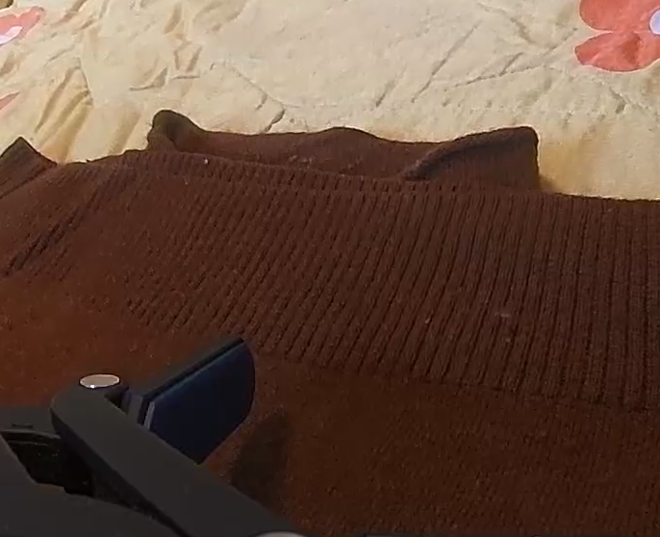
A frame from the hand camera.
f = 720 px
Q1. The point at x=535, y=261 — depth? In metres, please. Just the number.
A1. 0.151

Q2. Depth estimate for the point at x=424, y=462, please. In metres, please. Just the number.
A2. 0.130

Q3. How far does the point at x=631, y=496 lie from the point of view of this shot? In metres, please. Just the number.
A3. 0.110

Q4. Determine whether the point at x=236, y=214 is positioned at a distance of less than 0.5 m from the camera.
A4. yes

